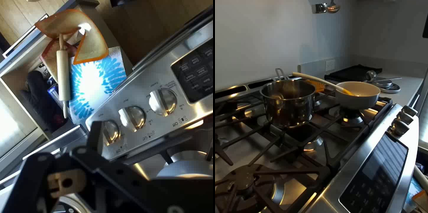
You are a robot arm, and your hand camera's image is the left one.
What's nearer the camera in this picture, the rolling pin located at (64, 75) or the bowl located at (195, 171)? the bowl
What's nearer the camera in this picture, pixel (122, 25) or pixel (137, 141)? pixel (137, 141)
What's nearer the camera in this picture, pixel (144, 109) or pixel (30, 15)? pixel (144, 109)
What's nearer the camera in this picture, pixel (137, 57) or pixel (178, 125)? pixel (178, 125)
From the viewpoint of this shot, is pixel (165, 195) under 20 cm away? yes
Please compute the straight-line distance between the rolling pin located at (64, 75) and the bowl located at (195, 171). Report lengths in centimeters. approximately 97.1 cm
